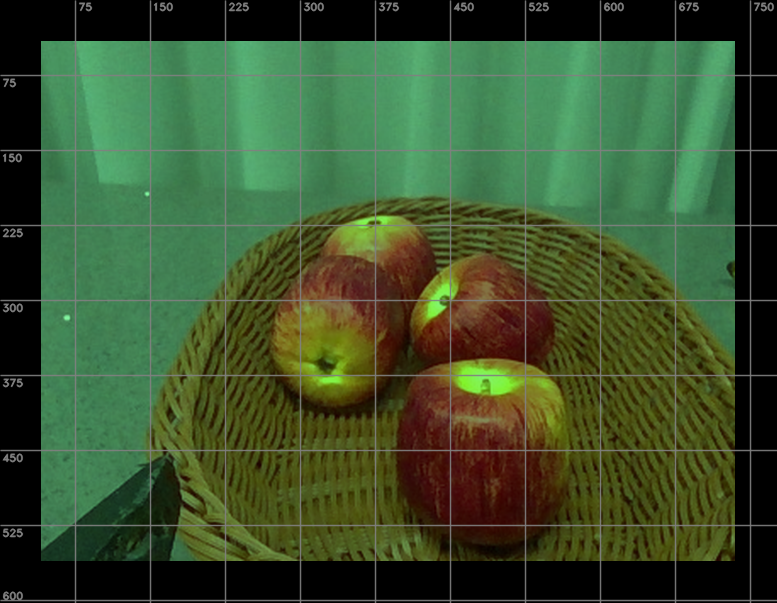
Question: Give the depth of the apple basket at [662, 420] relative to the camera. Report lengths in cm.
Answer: Roughly 30.4 cm.

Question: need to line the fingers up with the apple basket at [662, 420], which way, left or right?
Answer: Right.

